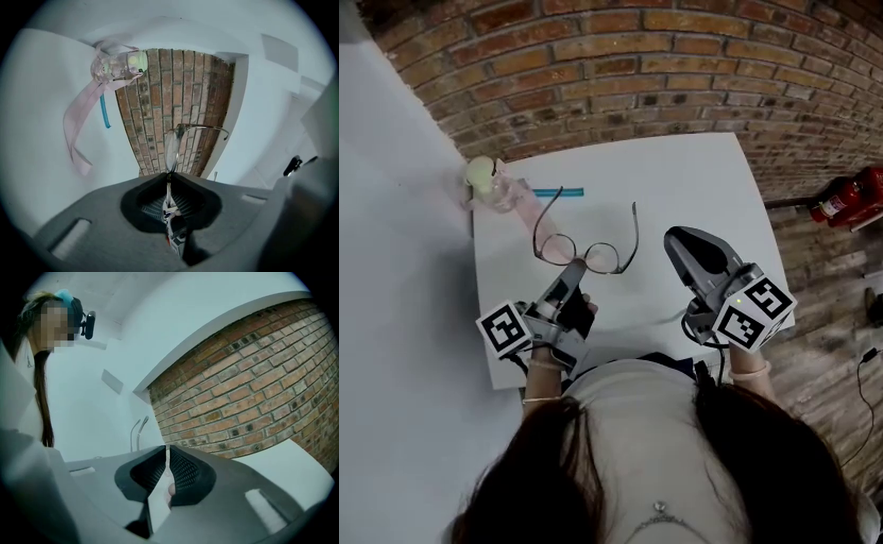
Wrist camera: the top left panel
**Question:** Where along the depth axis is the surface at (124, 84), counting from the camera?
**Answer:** The depth is 21.1 centimetres.

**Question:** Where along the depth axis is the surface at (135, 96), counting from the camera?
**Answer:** The depth is 37.3 centimetres.

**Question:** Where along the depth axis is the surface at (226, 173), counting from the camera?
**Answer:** The depth is 81.2 centimetres.

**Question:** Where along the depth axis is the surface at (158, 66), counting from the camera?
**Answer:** The depth is 31.6 centimetres.

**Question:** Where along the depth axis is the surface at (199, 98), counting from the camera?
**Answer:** The depth is 44.4 centimetres.

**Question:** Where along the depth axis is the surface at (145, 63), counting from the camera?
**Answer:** The depth is 19.5 centimetres.

